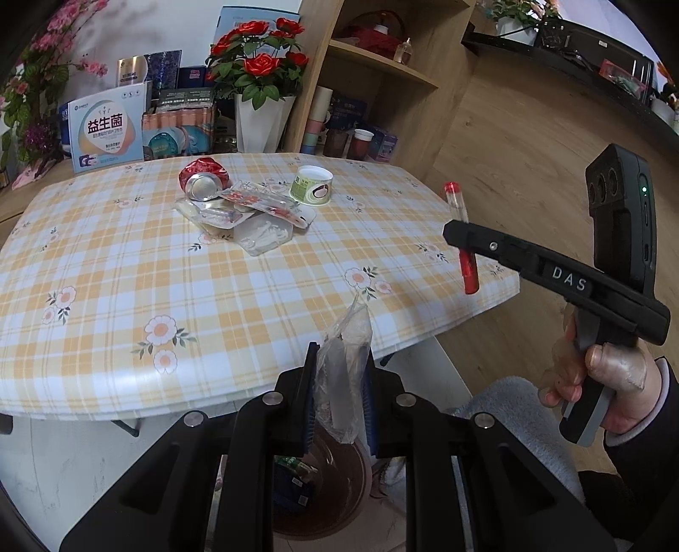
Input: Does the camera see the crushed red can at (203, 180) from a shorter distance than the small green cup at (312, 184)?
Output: Yep.
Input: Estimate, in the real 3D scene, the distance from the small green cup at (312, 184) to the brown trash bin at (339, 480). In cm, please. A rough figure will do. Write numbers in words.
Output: Sixty-two centimetres.
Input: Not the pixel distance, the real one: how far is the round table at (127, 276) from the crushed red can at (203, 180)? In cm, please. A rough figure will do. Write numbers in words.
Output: Twenty-one centimetres.
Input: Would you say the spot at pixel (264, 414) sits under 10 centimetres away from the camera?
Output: Yep.
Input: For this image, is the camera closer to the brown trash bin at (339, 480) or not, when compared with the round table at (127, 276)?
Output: Nope.
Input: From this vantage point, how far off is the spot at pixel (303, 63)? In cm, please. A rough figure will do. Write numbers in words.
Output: Fifty-one centimetres.
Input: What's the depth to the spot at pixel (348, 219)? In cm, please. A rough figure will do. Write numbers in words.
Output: Forty-eight centimetres.
